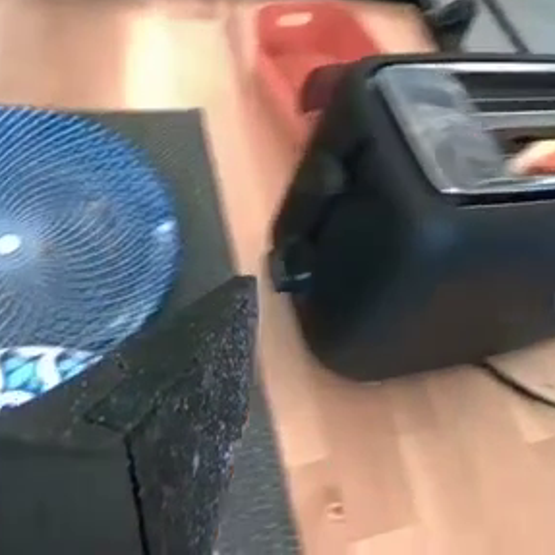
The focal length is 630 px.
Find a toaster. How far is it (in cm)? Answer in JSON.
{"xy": [497, 227], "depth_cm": 30.5}
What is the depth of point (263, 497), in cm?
35.4
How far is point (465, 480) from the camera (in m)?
0.396
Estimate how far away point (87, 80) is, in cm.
51.8
